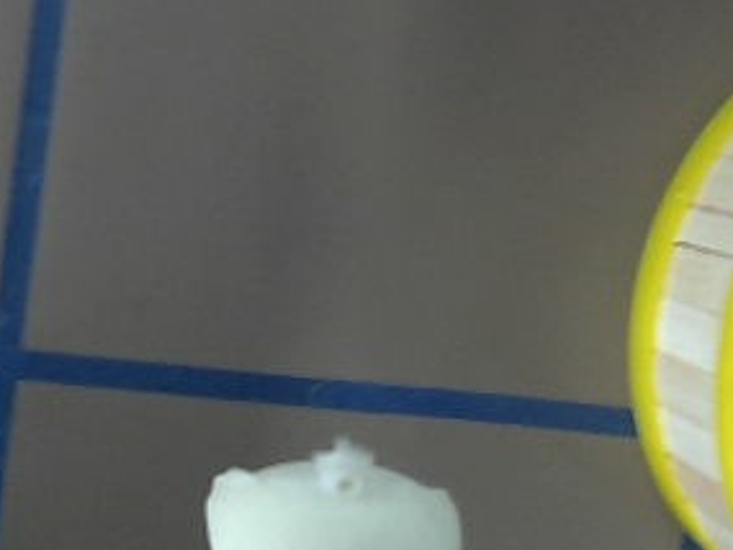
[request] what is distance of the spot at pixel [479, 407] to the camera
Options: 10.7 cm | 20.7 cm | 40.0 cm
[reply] 40.0 cm
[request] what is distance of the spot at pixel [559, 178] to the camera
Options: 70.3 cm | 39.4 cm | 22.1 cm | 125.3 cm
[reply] 39.4 cm
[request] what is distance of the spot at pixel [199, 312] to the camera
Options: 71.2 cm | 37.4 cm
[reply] 37.4 cm
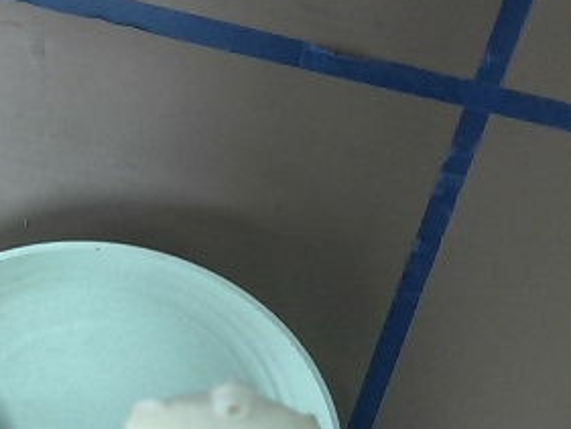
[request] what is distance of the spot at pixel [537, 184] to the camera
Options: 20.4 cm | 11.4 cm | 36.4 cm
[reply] 36.4 cm
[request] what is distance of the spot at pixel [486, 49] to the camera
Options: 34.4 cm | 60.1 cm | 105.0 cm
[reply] 34.4 cm
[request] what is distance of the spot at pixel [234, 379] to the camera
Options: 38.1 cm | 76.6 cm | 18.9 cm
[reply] 38.1 cm
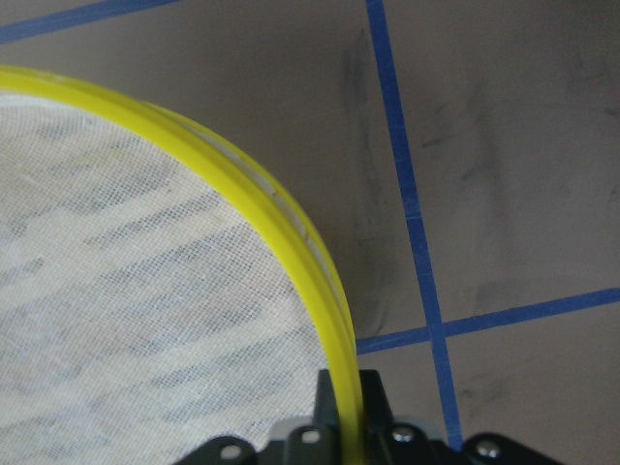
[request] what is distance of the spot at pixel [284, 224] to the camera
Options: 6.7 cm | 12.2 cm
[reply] 12.2 cm
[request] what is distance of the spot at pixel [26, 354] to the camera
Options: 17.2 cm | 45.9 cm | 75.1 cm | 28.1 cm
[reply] 17.2 cm
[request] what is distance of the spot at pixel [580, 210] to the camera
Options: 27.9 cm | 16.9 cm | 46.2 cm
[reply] 27.9 cm
